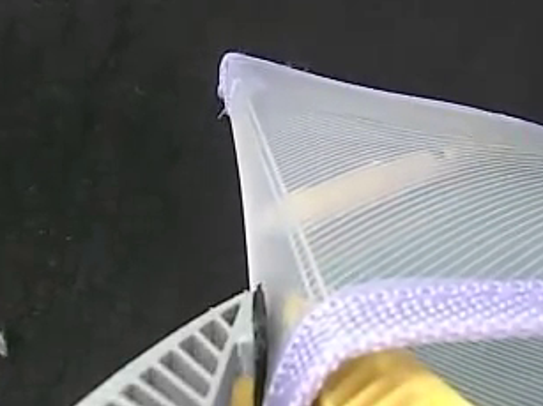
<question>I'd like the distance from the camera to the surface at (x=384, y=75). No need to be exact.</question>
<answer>about 0.28 metres</answer>
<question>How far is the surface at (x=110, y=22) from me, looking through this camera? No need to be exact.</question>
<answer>about 0.28 metres</answer>
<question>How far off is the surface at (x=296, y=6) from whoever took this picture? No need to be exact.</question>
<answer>about 0.28 metres</answer>
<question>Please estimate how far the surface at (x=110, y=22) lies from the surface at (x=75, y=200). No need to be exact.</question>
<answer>about 0.06 metres</answer>
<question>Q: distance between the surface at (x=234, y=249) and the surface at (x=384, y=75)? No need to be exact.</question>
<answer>about 0.08 metres</answer>
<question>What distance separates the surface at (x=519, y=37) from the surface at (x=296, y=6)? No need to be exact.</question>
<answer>about 0.08 metres</answer>
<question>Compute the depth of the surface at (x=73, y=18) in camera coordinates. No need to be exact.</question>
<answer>about 0.28 metres</answer>
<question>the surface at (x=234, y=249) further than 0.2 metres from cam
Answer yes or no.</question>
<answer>yes</answer>
